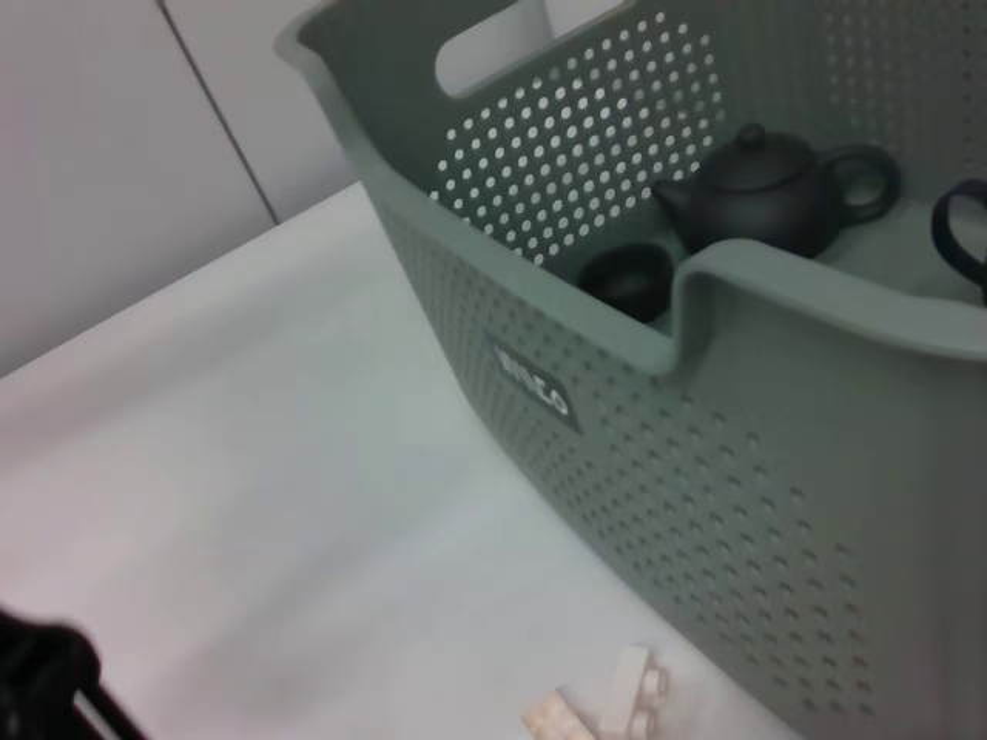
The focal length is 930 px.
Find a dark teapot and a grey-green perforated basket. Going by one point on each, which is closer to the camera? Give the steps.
Dark teapot: pixel (765, 188), depth: about 44.9 cm
Grey-green perforated basket: pixel (765, 455), depth: about 19.0 cm
Depths: 19.0 < 44.9
Closer to the camera: grey-green perforated basket
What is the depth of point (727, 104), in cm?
50.6
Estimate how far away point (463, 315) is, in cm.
33.0
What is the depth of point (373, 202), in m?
0.373
